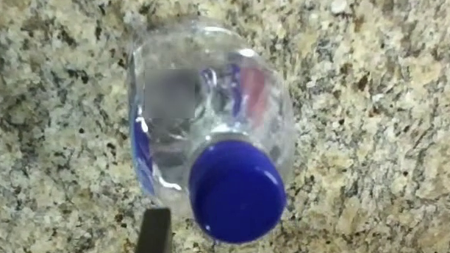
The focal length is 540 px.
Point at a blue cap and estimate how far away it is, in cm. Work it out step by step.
Location: (238, 193)
Edges: (226, 139), (247, 242)
Apparent span = sqrt((247 - 226)**2 + (242 - 139)**2) = 105 px
Physical span ~ 3.4 cm
Distance = focal length * physical span / apparent span = 540 * 3.4 / 105 = 17.5 cm
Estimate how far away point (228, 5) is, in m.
0.317
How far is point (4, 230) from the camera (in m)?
0.355
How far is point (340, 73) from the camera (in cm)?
34.6
